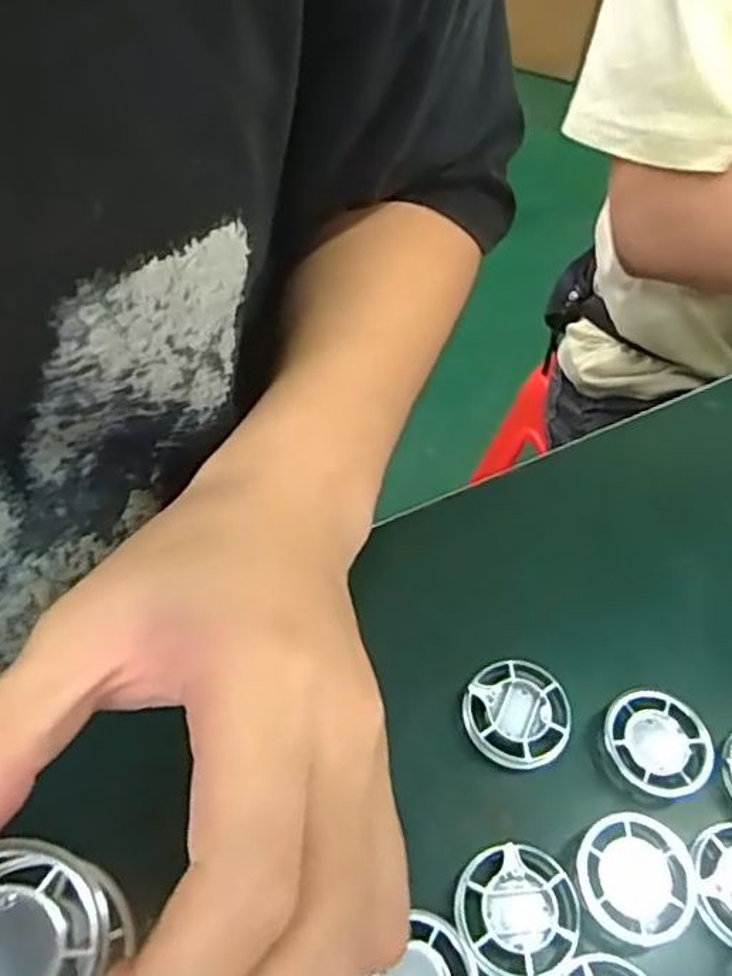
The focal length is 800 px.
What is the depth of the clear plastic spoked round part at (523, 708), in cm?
29.5
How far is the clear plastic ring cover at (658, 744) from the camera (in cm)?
29.1
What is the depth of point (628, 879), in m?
0.26
